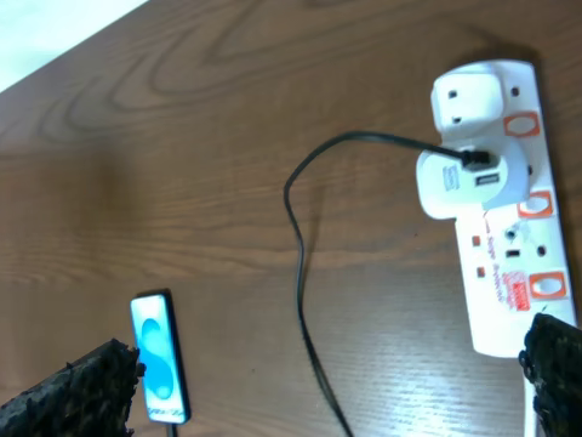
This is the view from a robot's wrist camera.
Could you figure out which of point x=153, y=152 and point x=566, y=34 is farther away? Format: JSON
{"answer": "point x=153, y=152"}
State how much farther from the camera point x=157, y=289 is than point x=367, y=157. I need it in mm. Format: JSON
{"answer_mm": 165}
Is it point x=581, y=305 or point x=275, y=96 that's closer to the camera? Format: JSON
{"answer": "point x=581, y=305"}
how far apart point x=581, y=305 and point x=153, y=152
I need it in mm. Format: JSON
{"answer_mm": 471}
At what distance from the camera does point x=226, y=191 appear? I need it in mm. Format: JSON
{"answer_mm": 439}
